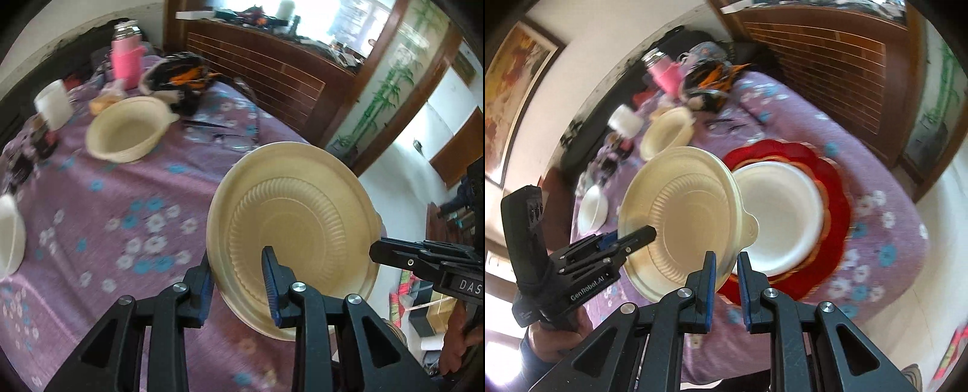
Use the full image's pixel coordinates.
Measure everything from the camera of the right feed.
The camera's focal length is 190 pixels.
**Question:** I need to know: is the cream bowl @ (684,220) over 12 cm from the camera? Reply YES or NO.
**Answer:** YES

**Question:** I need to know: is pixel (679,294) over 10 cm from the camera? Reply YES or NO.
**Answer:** NO

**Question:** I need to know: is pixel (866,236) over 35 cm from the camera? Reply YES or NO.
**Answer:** NO

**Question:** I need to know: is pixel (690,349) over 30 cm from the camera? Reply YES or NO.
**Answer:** NO

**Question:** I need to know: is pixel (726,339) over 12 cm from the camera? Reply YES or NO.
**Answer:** YES

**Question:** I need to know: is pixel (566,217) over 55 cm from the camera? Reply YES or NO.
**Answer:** YES

